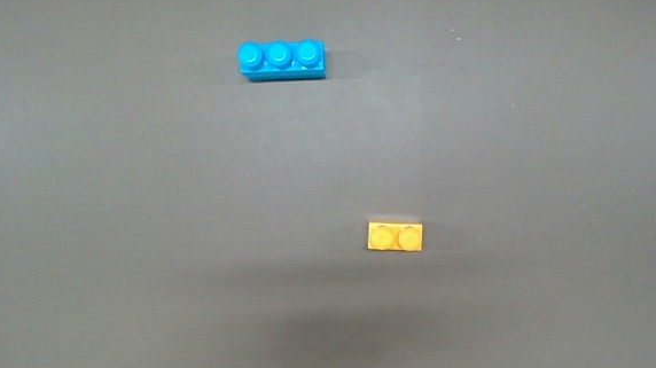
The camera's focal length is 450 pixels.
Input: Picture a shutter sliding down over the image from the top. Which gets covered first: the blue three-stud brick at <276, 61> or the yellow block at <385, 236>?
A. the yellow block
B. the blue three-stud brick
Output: B
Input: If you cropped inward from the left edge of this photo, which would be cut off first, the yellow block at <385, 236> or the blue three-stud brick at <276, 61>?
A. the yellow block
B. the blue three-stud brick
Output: B
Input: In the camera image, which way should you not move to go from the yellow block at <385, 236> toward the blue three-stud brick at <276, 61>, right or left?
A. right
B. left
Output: A
